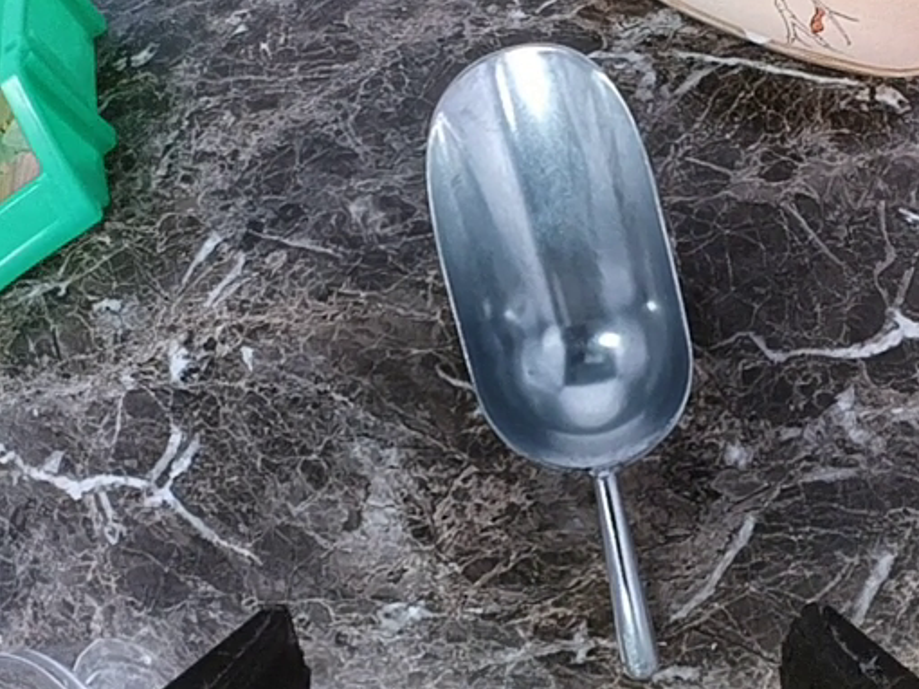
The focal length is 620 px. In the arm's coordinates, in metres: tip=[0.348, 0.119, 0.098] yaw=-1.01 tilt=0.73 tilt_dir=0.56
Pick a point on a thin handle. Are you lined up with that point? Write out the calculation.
Thin handle: at (633, 619)
Spot straight below the gripper: (547, 583)
Gap right in the picture: about 0.025 m
Gap up in the picture: about -0.011 m
Picture right, in the arm's axes = (cos(yaw), sin(yaw)) = (cos(-1.01), sin(-1.01)) = (0.532, -0.847)
Picture up, in the arm's axes = (-sin(yaw), cos(yaw)) = (0.847, 0.532)
Move = gap right * picture right + gap up * picture up = 0.025 * (0.532, -0.847) + (-0.011) * (0.847, 0.532) = (0.004, -0.027) m
Goal = tip + move = (0.348, 0.119) + (0.004, -0.027) = (0.352, 0.092) m
Length of the move = sqrt(0.004^2 + (-0.027)^2) = 0.027 m
Lined up (within 0.02 m)? 0.027 >= 0.02, so no
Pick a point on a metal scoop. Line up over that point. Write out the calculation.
Metal scoop: at (555, 258)
Spot straight below the gripper: (547, 583)
Gap right in the picture: about 0.004 m
Gap up in the picture: about 0.089 m
Picture right, in the arm's axes = (cos(yaw), sin(yaw)) = (cos(-1.01), sin(-1.01)) = (0.532, -0.847)
Picture up, in the arm's axes = (-sin(yaw), cos(yaw)) = (0.847, 0.532)
Move = gap right * picture right + gap up * picture up = 0.004 * (0.532, -0.847) + 0.089 * (0.847, 0.532) = (0.078, 0.044) m
Goal = tip + move = (0.348, 0.119) + (0.078, 0.044) = (0.426, 0.163) m
Length of the move = sqrt(0.078^2 + 0.044^2) = 0.090 m
Lined up already (within 0.02 m)? 0.090 >= 0.02, so no
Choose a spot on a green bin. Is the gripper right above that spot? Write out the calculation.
Green bin: at (44, 128)
Spot straight below the gripper: (547, 583)
Gap right in the picture: about -0.176 m
Gap up in the picture: about 0.140 m
Picture right, in the arm's axes = (cos(yaw), sin(yaw)) = (cos(-1.01), sin(-1.01)) = (0.532, -0.847)
Picture up, in the arm's axes = (-sin(yaw), cos(yaw)) = (0.847, 0.532)
Move = gap right * picture right + gap up * picture up = -0.176 * (0.532, -0.847) + 0.140 * (0.847, 0.532) = (0.025, 0.224) m
Goal = tip + move = (0.348, 0.119) + (0.025, 0.224) = (0.373, 0.343) m
Length of the move = sqrt(0.025^2 + 0.224^2) = 0.225 m
Lined up (within 0.02 m)? 0.225 >= 0.02, so no
